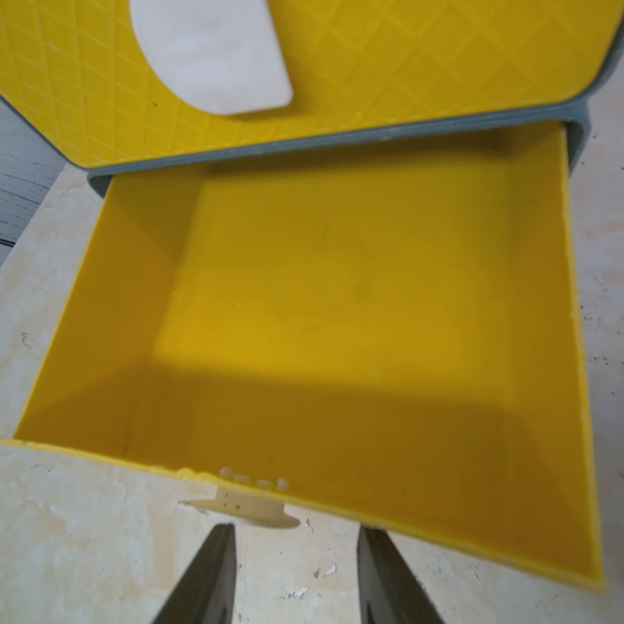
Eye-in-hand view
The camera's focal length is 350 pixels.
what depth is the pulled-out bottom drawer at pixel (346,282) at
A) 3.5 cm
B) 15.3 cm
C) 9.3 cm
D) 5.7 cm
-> B)
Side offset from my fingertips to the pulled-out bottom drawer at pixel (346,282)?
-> Right: 1.9 cm.
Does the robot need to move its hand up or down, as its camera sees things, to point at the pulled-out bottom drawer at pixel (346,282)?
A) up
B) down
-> A)
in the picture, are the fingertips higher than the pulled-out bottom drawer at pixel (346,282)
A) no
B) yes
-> A)
